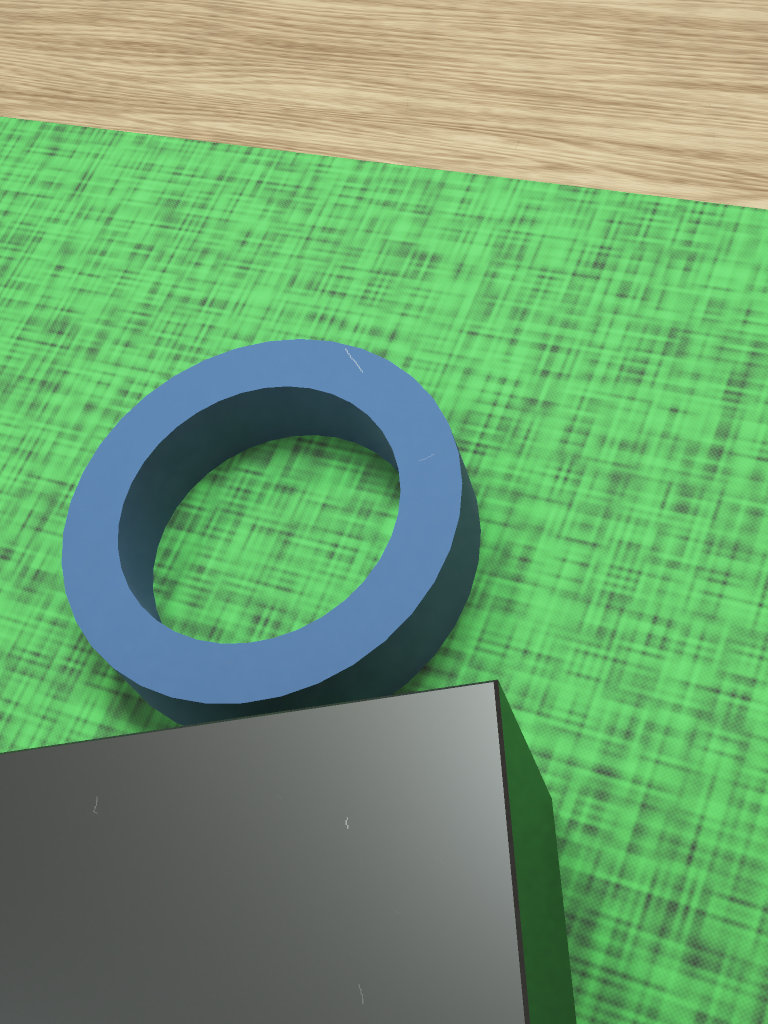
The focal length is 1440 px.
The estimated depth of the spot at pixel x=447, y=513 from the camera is 35 centimetres.
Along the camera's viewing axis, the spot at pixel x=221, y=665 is 35 centimetres out.
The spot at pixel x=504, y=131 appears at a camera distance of 131 centimetres.
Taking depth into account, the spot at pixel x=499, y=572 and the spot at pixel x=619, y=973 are 10 centimetres apart.
